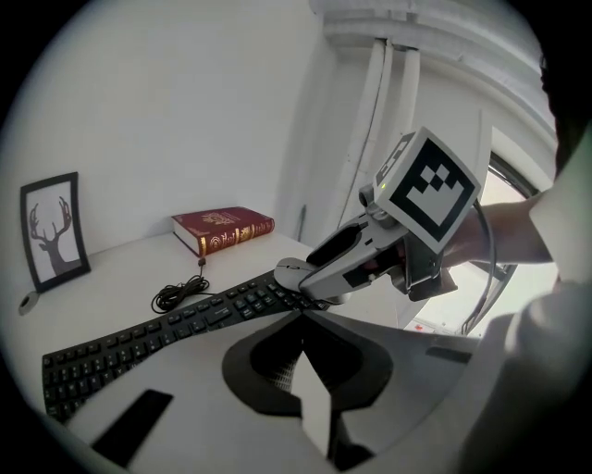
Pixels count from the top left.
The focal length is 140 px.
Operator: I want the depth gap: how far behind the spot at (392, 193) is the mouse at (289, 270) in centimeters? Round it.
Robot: 10 centimeters
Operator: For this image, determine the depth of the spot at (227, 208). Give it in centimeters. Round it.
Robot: 46 centimeters
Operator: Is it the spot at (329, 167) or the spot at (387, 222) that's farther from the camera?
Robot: the spot at (329, 167)
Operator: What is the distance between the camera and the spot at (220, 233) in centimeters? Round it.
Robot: 30 centimeters
